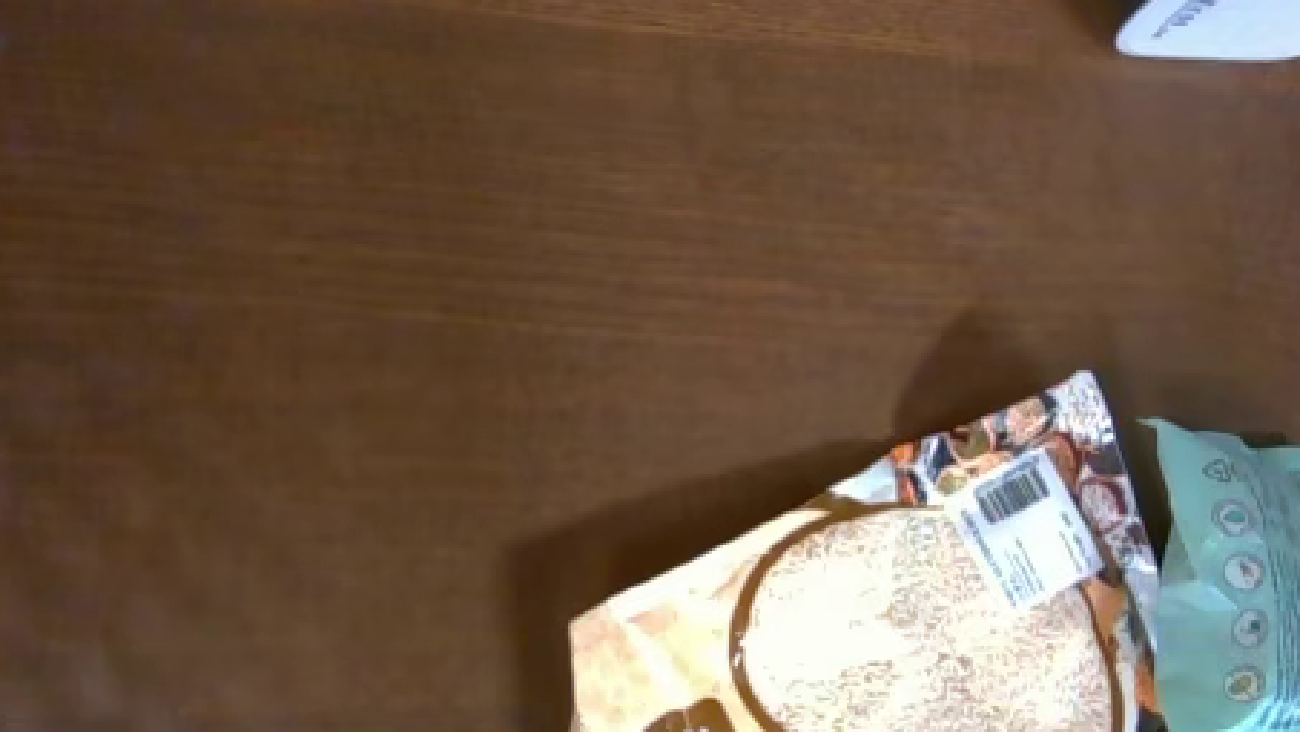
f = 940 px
**Question:** Give me the width of the barcode label at (1014, 512), please. Roughly is fine.
**Answer:** 4 centimeters

**Question:** The barcode label at (1014, 512) — depth? Roughly is fine.
**Answer:** 33 centimeters

**Question:** How far apart, point to point, are the barcode label at (1014, 512) and the pale blue-green packet at (1244, 604)? Roughly is fine.
**Answer:** 8 centimeters

